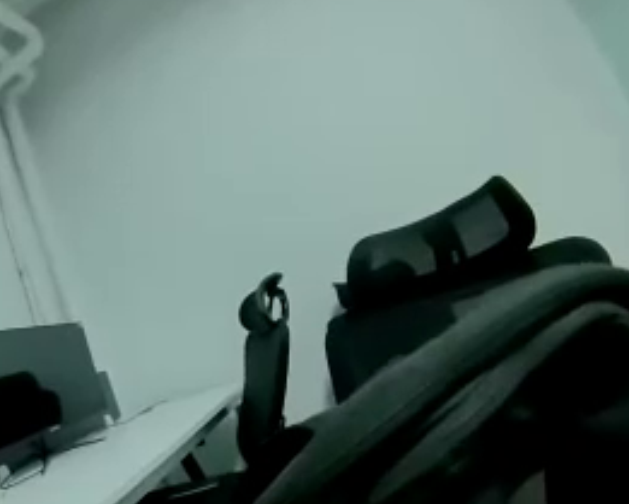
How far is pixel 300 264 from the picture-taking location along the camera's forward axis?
1.734 m

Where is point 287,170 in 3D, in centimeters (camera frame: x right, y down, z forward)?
(-11.3, -38.4, 180.9)

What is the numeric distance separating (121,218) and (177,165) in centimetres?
38.7

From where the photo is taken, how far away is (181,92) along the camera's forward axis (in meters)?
1.864

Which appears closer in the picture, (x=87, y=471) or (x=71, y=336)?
(x=87, y=471)

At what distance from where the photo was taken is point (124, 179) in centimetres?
175.1

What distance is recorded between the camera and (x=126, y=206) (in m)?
1.724

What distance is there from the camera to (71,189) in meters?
1.721

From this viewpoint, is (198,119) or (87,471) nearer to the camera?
(87,471)

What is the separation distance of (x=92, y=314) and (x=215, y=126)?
114.5 cm

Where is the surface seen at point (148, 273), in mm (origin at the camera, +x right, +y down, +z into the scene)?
(-790, 77, 1669)

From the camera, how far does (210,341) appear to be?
5.382 feet

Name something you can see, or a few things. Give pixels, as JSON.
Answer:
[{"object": "bag", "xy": [519, 449]}]

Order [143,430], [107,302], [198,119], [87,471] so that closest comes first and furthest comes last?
1. [87,471]
2. [143,430]
3. [107,302]
4. [198,119]

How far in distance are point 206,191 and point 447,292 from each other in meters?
1.335

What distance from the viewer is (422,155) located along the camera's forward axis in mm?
1854

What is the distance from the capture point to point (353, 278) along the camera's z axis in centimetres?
81.3

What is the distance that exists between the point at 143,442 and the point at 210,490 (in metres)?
0.265
